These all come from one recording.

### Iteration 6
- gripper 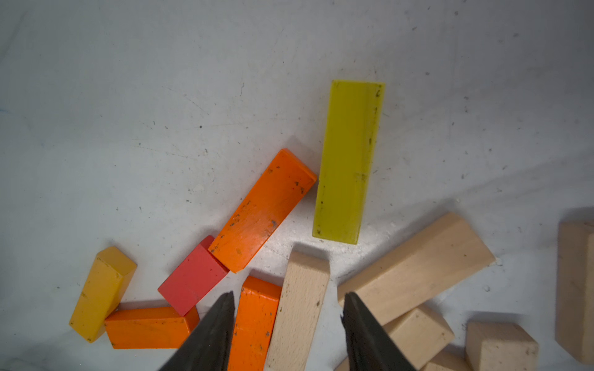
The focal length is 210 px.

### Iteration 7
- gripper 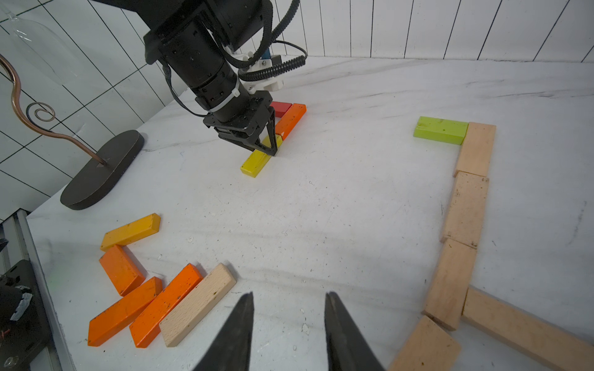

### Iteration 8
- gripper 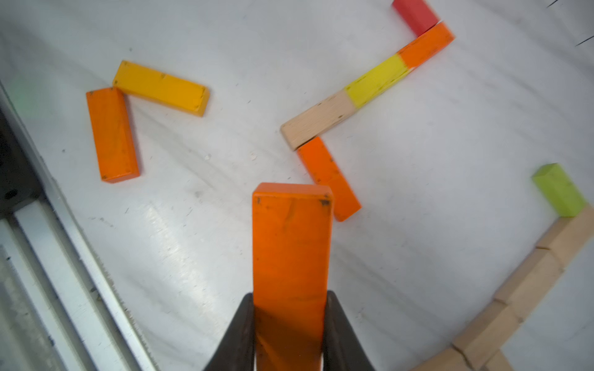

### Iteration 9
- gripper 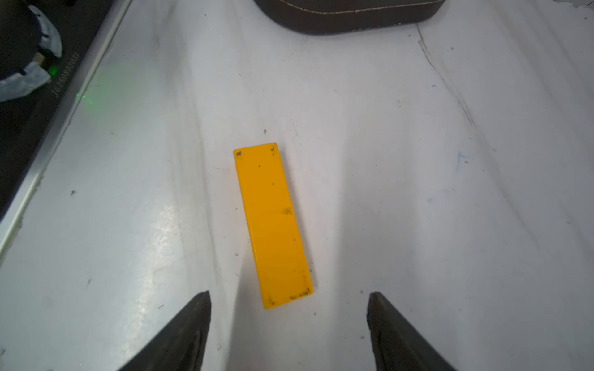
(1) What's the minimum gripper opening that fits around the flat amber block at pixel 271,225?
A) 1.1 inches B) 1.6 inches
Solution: A
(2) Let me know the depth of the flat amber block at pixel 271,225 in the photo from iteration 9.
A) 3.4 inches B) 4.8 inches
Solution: B
